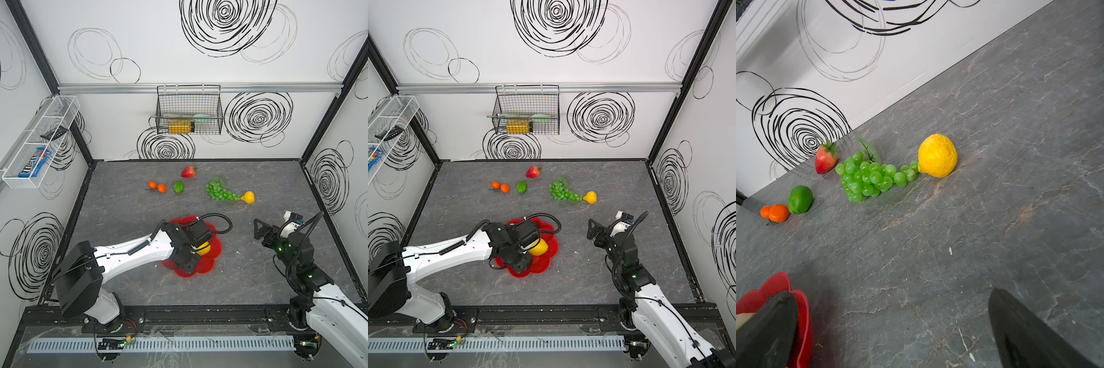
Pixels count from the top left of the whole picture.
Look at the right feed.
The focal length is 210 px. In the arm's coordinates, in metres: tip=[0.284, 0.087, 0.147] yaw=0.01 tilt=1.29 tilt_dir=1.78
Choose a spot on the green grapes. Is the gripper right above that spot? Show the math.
Green grapes: at (871, 178)
Spot straight below the gripper: (979, 343)
Error right in the image ≈ -0.089 m
Error up in the image ≈ 0.193 m
Image right, in the arm's axes = (cos(yaw), sin(yaw)) = (cos(0.01), sin(0.01)) = (1.000, 0.010)
Image up, in the arm's axes = (-sin(yaw), cos(yaw)) = (-0.010, 1.000)
Move = error right × image right + error up × image up = -0.089 × (1.000, 0.010) + 0.193 × (-0.010, 1.000) = (-0.091, 0.192) m
Target = tip + move = (0.284, 0.087) + (-0.091, 0.192) = (0.193, 0.279) m
Distance to move = √((-0.091)² + 0.192²) = 0.212 m
Lined up (within 0.02 m)? 0.212 ≥ 0.02, so no
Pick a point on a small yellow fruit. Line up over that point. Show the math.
Small yellow fruit: at (937, 155)
Spot straight below the gripper: (979, 343)
Error right in the image ≈ 0.013 m (measured in the arm's xy plane; from this camera angle, the point appears left of the landing spot)
Error up in the image ≈ 0.183 m
Image right, in the arm's axes = (cos(yaw), sin(yaw)) = (cos(0.01), sin(0.01)) = (1.000, 0.010)
Image up, in the arm's axes = (-sin(yaw), cos(yaw)) = (-0.010, 1.000)
Move = error right × image right + error up × image up = 0.013 × (1.000, 0.010) + 0.183 × (-0.010, 1.000) = (0.011, 0.183) m
Target = tip + move = (0.284, 0.087) + (0.011, 0.183) = (0.295, 0.270) m
Distance to move = √(0.011² + 0.183²) = 0.183 m
Lined up before moving (within 0.02 m)? 0.183 ≥ 0.02, so no
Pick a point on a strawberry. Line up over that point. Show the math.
Strawberry: at (825, 160)
Spot straight below the gripper: (979, 343)
Error right in the image ≈ -0.247 m
Error up in the image ≈ 0.348 m
Image right, in the arm's axes = (cos(yaw), sin(yaw)) = (cos(0.01), sin(0.01)) = (1.000, 0.010)
Image up, in the arm's axes = (-sin(yaw), cos(yaw)) = (-0.010, 1.000)
Move = error right × image right + error up × image up = -0.247 × (1.000, 0.010) + 0.348 × (-0.010, 1.000) = (-0.250, 0.346) m
Target = tip + move = (0.284, 0.087) + (-0.250, 0.346) = (0.034, 0.433) m
Distance to move = √((-0.250)² + 0.346²) = 0.427 m
Lined up before moving (within 0.02 m)? 0.427 ≥ 0.02, so no
